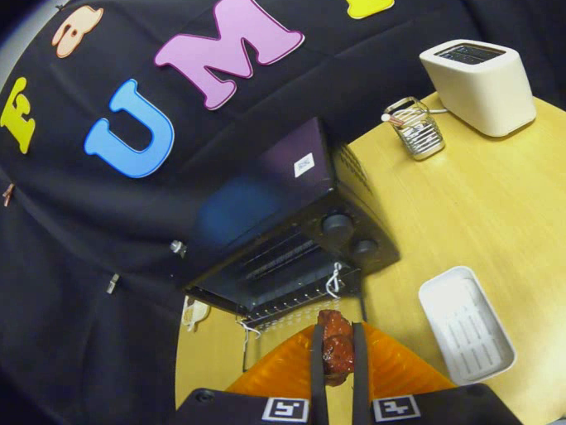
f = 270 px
The scene depth at the black toaster oven at (294, 227) is 31.7 cm.
From the viewpoint of this photo, the wooden table at (543, 223) is 23.9 cm away.
The white ribbed tray at (465, 326) appears at a camera distance of 21.9 cm.
distance from the white toaster at (481, 84) to pixel (314, 253) is roughly 44.5 cm
Pixel (314, 253) appears at a camera distance of 48.5 cm.
The white toaster at (481, 84) lies at roughly 29.2 cm from the camera.
Taking depth into account, the wooden table at (543, 223) and the black toaster oven at (294, 227) are 34.1 cm apart.
